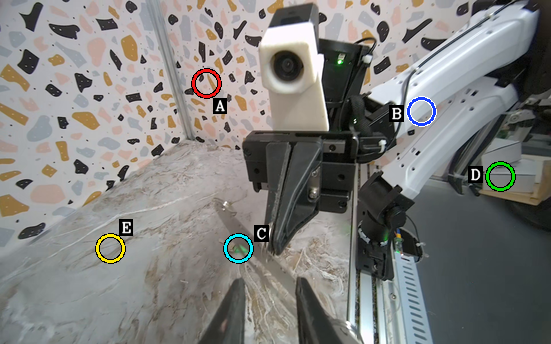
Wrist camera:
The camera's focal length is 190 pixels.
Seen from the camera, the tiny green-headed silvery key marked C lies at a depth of 17 inches.
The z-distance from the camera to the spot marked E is 17 inches.
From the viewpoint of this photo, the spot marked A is 29 inches away.
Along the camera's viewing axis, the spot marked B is 10 inches out.
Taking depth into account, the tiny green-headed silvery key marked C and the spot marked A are 24 inches apart.
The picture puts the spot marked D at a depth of 22 inches.
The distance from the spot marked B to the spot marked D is 21 inches.
